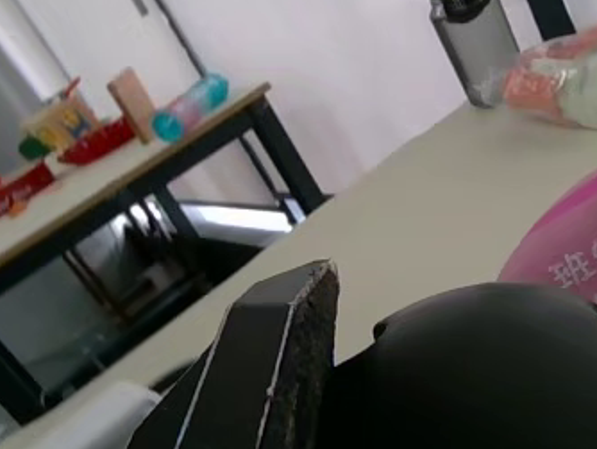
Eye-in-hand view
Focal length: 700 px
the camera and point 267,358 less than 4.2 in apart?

Yes.

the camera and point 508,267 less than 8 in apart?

No.

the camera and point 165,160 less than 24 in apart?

No.

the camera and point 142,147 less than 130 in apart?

Yes.

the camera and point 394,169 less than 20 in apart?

No.

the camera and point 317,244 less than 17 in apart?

No.

